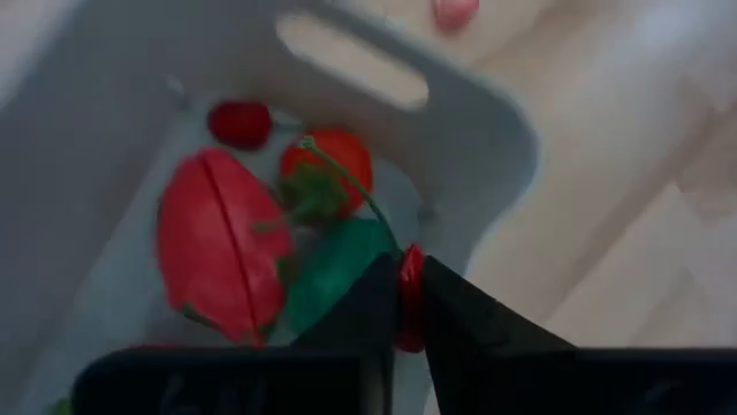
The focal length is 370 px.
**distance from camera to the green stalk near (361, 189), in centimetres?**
Its depth is about 15.9 cm.

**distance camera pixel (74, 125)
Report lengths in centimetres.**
That's 11.1 cm.

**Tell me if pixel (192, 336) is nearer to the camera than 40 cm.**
yes

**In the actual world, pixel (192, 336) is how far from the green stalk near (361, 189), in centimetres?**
approx 9.5 cm

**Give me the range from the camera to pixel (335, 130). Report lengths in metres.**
Roughly 0.171 m.

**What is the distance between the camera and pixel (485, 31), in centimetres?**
It's about 23.5 cm away.

